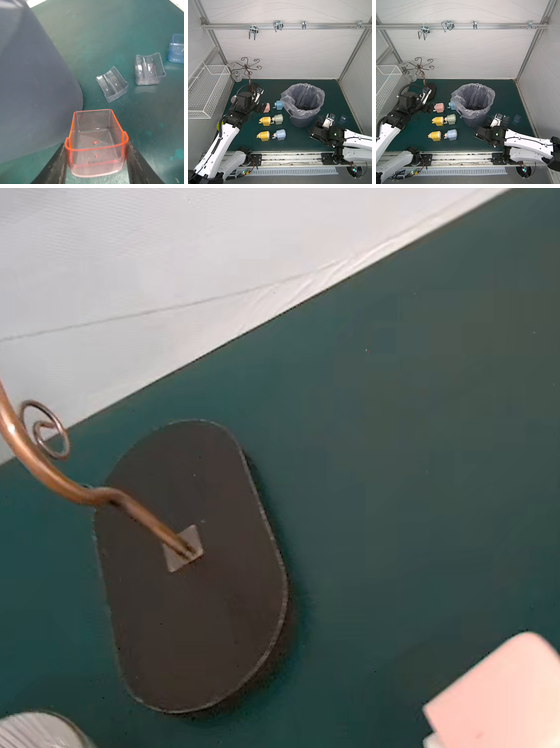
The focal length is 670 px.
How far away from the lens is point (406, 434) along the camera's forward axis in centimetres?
46.9

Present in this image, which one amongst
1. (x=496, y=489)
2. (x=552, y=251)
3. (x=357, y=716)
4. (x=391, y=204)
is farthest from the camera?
(x=391, y=204)

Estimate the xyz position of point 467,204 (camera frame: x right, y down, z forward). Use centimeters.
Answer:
(15.9, -20.7, 55.7)

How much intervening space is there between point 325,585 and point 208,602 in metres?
0.075

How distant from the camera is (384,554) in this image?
429 mm

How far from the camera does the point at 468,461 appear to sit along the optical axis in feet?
1.427

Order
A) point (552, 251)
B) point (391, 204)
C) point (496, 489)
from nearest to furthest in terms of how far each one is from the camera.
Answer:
point (496, 489), point (552, 251), point (391, 204)

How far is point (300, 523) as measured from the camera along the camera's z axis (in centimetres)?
47.3

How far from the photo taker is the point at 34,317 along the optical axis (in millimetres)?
554

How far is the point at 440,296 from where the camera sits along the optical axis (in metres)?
0.518

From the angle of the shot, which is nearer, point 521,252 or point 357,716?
point 357,716

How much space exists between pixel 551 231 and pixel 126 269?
320mm

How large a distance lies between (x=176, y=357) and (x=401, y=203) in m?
0.221

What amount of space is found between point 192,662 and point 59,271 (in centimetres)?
27.5

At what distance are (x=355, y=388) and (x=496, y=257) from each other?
0.149 metres

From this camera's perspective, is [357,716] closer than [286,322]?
Yes

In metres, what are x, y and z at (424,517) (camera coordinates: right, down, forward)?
(0.096, 0.030, 0.430)

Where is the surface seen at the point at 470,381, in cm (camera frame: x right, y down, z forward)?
(13.7, -5.9, 46.6)

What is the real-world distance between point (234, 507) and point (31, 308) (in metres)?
0.203

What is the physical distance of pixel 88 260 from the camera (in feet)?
1.748

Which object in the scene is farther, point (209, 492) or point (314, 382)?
point (314, 382)

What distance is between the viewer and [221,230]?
53.7 centimetres

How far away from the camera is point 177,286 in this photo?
561 mm
